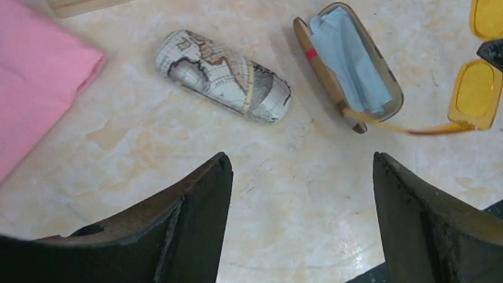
Relative to the fingertips, the closer of the sunglasses near x=497, y=3 and the open brown case near x=347, y=65 is the sunglasses.
Seen from the wrist camera, the closed case near x=222, y=74 is offset from the fingertips by 0.088m to the left.
